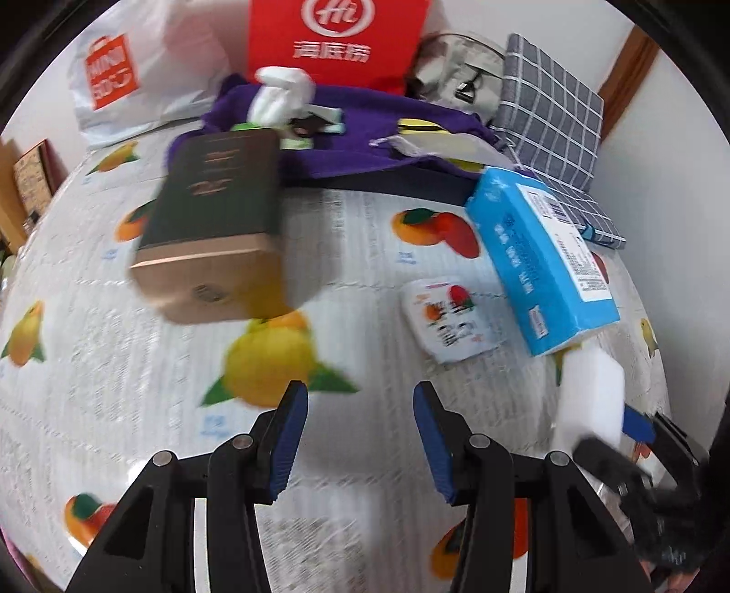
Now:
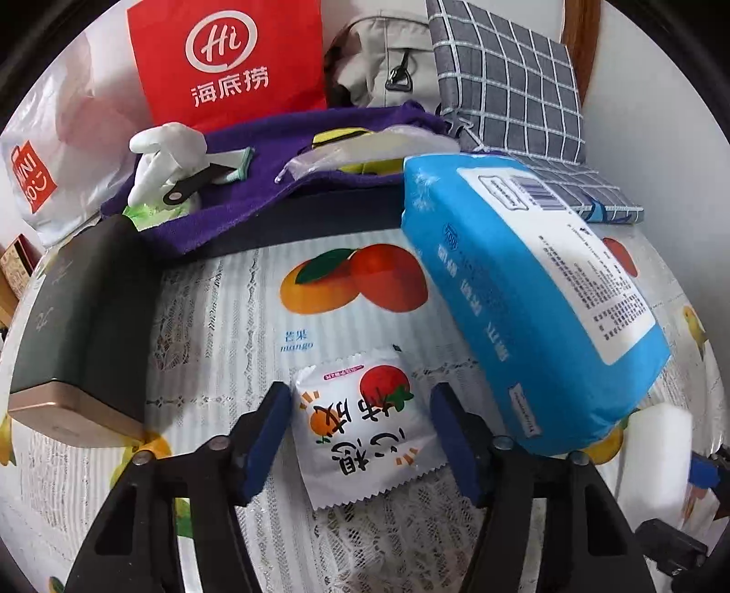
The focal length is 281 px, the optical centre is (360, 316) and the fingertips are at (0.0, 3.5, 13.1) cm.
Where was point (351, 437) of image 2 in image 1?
[448, 323]
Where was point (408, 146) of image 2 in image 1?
[479, 153]
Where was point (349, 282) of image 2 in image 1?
[435, 231]
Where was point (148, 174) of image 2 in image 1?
[280, 105]
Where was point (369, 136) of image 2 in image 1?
[447, 134]
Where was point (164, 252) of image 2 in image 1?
[295, 173]
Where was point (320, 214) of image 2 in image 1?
[421, 182]
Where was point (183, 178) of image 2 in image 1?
[296, 117]
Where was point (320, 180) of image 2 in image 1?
[431, 161]
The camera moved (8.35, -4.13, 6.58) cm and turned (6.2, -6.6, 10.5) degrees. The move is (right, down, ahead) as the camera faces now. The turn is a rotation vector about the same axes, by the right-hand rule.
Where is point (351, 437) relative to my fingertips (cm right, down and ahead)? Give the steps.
Same point in image 1: (448, 323)
Lens distortion: small
Corrected for the turn = (448, 323) rotated by (-6.2, 6.6, -10.5) degrees = (488, 334)
Parallax in x = 488 − 351 = 137 px
Pixels from centre = 488 − 360 = 128 px
Depth = (focal length × move right − pixels from centre × move ahead) ÷ parallax = (281 × 8.35 − 128 × 6.58) ÷ 137 = (2346.35 − 842.24) ÷ 137 = 1504.11 ÷ 137 = 11.0 cm
Right of the camera ≈ -0.4 cm
Down from the camera ≈ 5.0 cm
Offset = (right, down, depth) − fingertips = (-0.4, 5.0, 11.0) − (0.0, 3.5, 13.1) = (-0.4, 1.5, -2.1) cm
Is that point where the fingertips would close? yes
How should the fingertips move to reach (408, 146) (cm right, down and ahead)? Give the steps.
Same point in image 1: (479, 153)
Lens distortion: too large to triangulate
Depth ≈ 15.9 cm
Right of the camera ≈ 3.2 cm
Down from the camera ≈ -11.3 cm
Offset = (right, down, depth) − fingertips = (3.2, -11.3, 15.9) − (0.0, 3.5, 13.1) = (3.2, -14.8, 2.8) cm
Is that point where the fingertips would close? no
